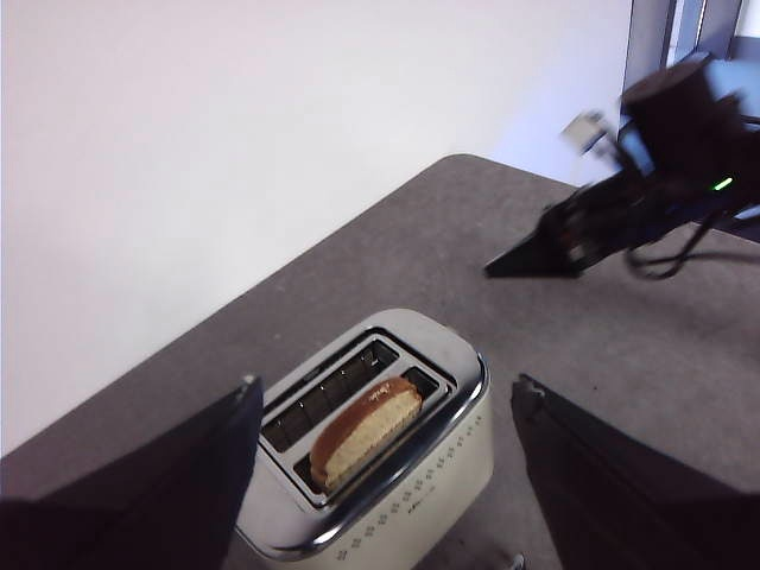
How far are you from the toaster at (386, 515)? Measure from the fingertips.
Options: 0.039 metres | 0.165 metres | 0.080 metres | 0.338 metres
0.338 metres
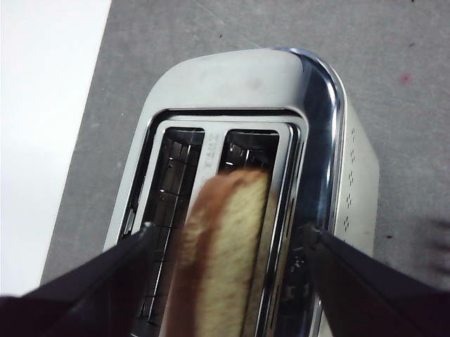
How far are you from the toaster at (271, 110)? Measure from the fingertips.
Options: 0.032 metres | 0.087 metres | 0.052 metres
0.087 metres
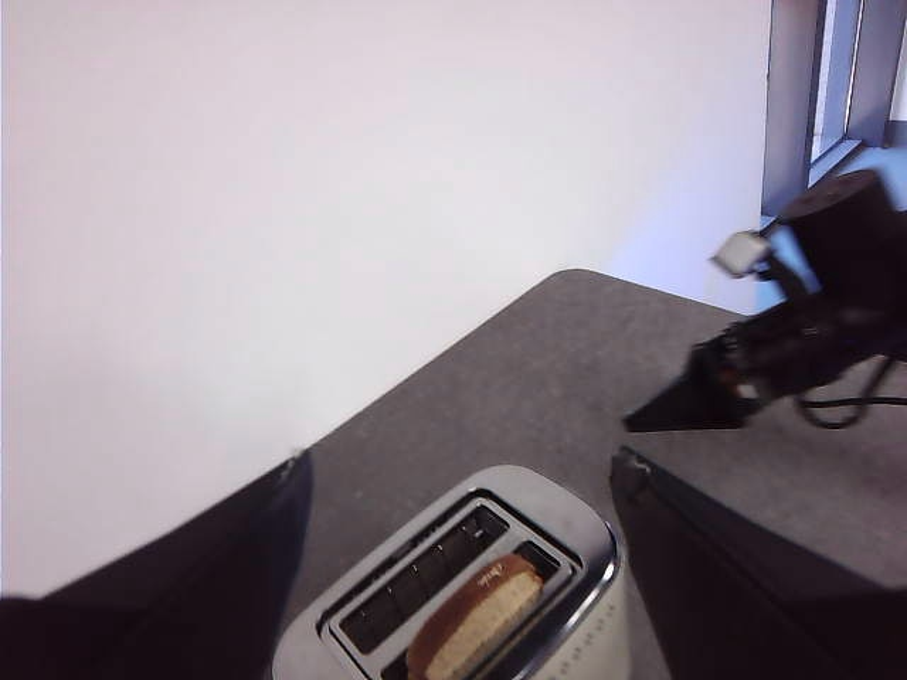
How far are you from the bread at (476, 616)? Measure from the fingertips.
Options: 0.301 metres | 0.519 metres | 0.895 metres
0.301 metres
